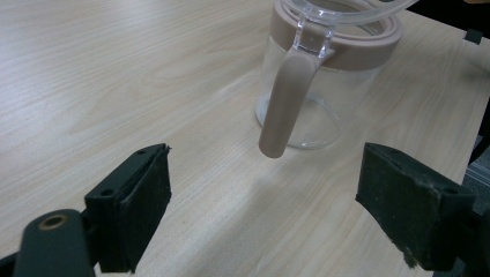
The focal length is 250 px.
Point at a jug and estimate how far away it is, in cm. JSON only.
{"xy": [334, 37], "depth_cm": 13.0}
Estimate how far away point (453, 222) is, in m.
0.062
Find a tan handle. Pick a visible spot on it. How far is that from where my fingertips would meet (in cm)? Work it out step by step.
Where the fingertips would meet: pixel (266, 155), depth ~ 11.4 cm
Tan handle: pixel (298, 69), depth ~ 12.2 cm
Forward = object depth - fingertip depth = 12.2 - 11.4 = 0.8 cm
Right of the fingertips ~ 1.6 cm
Down from the fingertips ~ -4.1 cm
Total distance = sqrt(forward**2 + right**2 + down**2) = sqrt(0.8**2 + 1.6**2 + (-4.1)**2) = 4.5 cm
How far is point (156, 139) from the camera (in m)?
0.192
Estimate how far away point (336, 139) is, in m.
0.207
